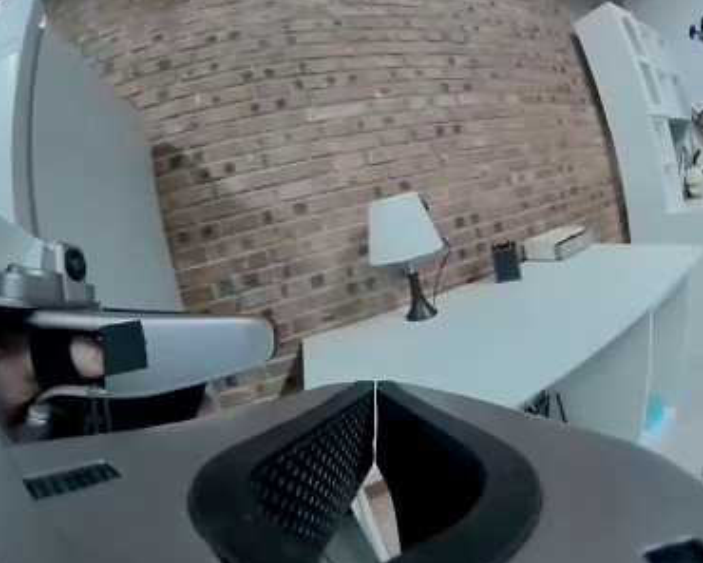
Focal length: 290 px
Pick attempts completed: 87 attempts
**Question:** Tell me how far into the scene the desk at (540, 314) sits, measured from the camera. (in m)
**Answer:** 0.61 m.

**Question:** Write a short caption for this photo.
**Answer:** A gripper faces a white surface with a lamp on it, in front of a brick wall.

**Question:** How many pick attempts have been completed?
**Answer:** 87 pick attempts have been completed.

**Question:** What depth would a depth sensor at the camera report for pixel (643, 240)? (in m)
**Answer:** 1.08 m.

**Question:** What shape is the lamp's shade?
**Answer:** A tapered cone with a flat top

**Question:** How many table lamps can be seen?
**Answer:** Just one

